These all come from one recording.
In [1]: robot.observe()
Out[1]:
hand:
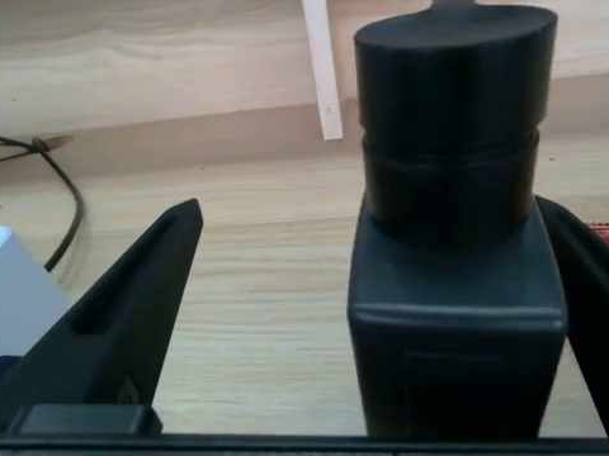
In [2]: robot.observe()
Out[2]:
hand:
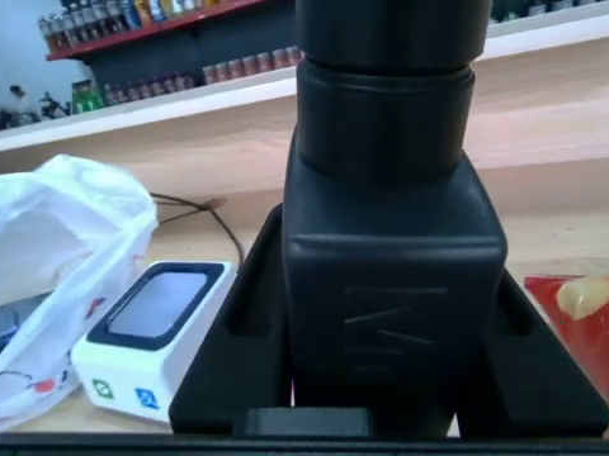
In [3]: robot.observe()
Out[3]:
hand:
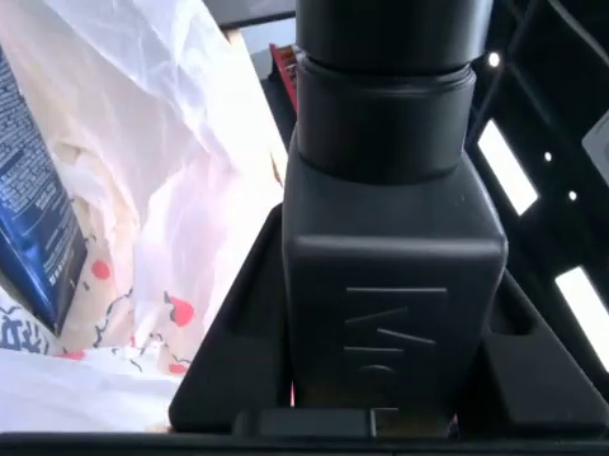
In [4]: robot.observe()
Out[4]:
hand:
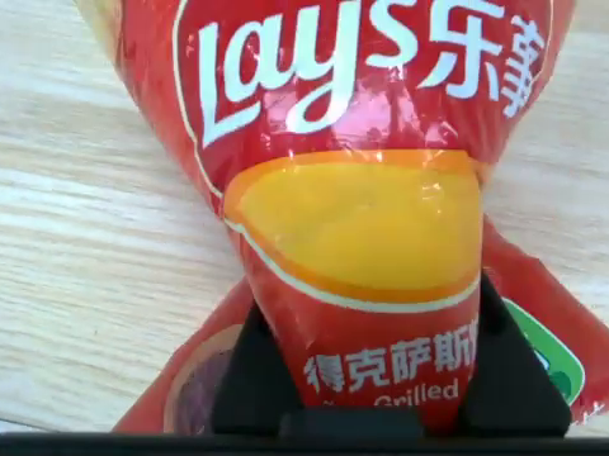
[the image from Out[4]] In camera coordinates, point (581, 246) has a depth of 0.172 metres.
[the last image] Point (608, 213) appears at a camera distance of 0.172 metres.
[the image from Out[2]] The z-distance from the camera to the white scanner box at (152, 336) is 0.301 metres.
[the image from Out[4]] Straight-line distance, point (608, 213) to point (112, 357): 0.218 metres.
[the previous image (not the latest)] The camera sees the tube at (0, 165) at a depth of 0.226 metres.
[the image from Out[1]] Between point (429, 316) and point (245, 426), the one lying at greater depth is point (245, 426).
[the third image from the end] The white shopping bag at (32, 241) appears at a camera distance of 0.549 metres.
